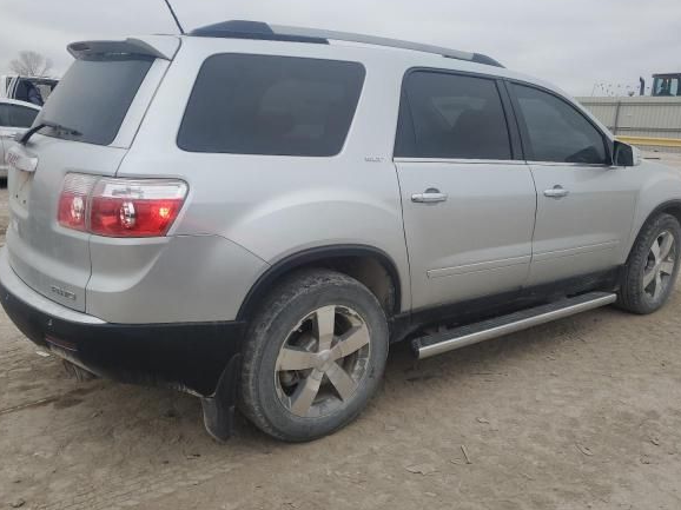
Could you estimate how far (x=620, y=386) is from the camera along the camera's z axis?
3.49 metres

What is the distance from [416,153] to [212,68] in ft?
3.54

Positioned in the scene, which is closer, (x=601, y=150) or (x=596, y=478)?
(x=596, y=478)

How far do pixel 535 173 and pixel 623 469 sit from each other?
1.68m

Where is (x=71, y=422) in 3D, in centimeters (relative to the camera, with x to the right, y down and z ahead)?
(-128, 80, 295)

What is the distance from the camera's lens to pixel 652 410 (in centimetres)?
322

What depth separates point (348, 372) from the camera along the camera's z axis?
9.62 feet

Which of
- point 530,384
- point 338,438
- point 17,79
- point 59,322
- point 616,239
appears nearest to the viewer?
point 59,322

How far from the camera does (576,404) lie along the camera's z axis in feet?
10.7

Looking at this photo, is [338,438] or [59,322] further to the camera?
[338,438]

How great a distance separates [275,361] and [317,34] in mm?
1552

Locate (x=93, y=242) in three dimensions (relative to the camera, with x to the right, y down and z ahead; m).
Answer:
(-0.92, -0.05, 2.29)

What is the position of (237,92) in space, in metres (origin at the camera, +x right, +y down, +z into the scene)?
(-0.43, -0.68, 2.55)

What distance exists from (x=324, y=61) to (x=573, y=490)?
2.16 metres

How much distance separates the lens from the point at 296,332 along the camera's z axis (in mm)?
2773

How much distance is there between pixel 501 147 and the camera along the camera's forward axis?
3.47 meters

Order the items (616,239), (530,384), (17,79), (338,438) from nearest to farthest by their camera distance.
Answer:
(338,438) → (530,384) → (616,239) → (17,79)

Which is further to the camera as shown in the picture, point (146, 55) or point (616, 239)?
point (616, 239)

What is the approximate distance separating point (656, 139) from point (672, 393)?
1187 inches

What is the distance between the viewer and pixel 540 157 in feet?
12.1

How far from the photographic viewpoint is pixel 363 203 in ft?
9.02

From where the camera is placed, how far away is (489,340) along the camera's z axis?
4172 millimetres

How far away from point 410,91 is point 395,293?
1029mm
